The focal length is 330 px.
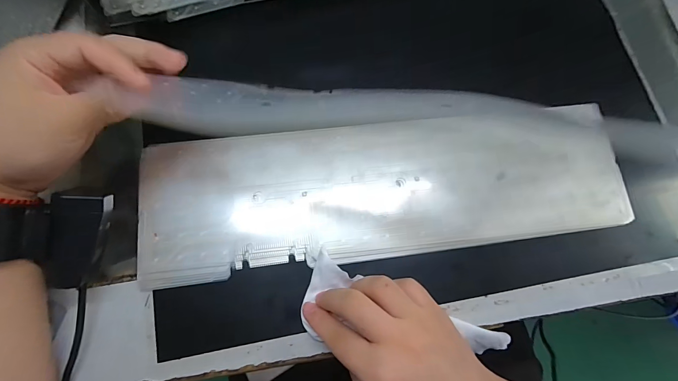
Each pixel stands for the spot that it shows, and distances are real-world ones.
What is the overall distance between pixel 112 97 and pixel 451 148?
0.849 ft

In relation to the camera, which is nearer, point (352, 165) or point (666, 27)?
point (352, 165)

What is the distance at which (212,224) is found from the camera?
0.274 metres

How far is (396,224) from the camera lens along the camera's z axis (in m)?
0.280

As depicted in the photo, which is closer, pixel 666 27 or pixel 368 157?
pixel 368 157

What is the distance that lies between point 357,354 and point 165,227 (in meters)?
0.187

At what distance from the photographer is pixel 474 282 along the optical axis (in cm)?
27.3

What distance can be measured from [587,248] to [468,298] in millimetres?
114

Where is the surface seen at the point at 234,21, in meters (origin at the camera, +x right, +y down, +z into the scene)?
(-0.116, -0.186, 0.360)

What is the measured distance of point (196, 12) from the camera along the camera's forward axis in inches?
12.63

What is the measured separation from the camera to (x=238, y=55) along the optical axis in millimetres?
377

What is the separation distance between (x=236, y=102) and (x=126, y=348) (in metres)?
0.213

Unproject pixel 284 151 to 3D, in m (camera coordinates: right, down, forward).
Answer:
(-0.049, -0.035, 0.288)

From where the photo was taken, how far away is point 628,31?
1.149 feet

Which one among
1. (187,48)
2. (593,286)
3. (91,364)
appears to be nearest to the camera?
(91,364)

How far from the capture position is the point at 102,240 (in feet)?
0.798

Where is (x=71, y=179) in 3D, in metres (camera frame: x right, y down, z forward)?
(-0.240, -0.009, 0.285)

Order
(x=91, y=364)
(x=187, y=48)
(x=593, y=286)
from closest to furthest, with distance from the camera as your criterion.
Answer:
1. (x=91, y=364)
2. (x=593, y=286)
3. (x=187, y=48)

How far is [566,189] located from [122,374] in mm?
396

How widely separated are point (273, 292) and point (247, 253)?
0.039 m

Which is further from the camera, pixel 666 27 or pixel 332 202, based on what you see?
pixel 666 27

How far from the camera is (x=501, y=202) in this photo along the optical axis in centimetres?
29.1

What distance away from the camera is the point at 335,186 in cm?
28.6
